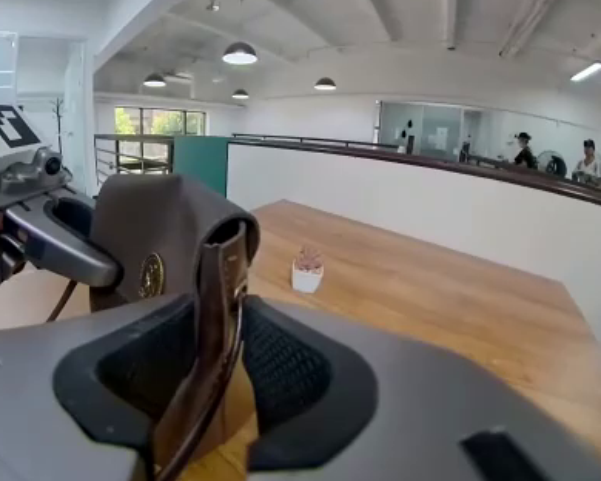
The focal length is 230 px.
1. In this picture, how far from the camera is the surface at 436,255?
69 cm or so.
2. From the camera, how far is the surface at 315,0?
Depth: 295 cm.
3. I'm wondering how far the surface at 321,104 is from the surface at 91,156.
About 552 cm apart.
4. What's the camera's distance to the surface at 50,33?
The depth is 99 cm.
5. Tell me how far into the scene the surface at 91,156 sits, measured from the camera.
Around 230 cm.
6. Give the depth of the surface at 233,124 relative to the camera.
The camera is 585 cm from the surface at 233,124.
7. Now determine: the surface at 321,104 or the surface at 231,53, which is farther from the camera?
The surface at 321,104.
